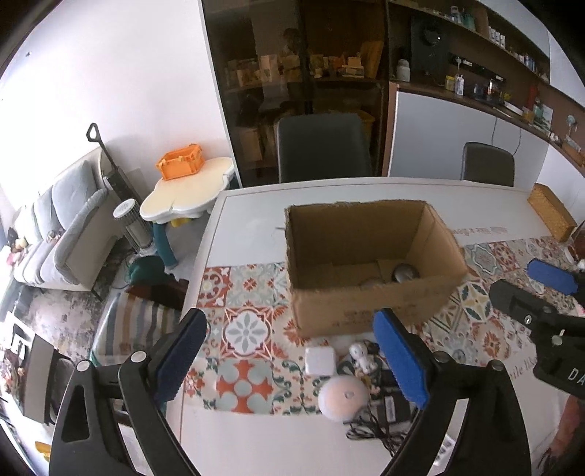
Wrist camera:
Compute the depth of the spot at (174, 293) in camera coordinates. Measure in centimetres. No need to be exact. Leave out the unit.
46

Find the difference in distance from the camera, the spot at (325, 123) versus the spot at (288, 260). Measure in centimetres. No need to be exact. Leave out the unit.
55

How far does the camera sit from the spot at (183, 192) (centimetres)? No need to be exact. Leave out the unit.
119

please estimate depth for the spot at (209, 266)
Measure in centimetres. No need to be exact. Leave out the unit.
47

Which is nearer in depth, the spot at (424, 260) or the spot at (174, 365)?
spot at (174, 365)

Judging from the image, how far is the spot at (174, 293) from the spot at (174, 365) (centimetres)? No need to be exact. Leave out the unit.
45

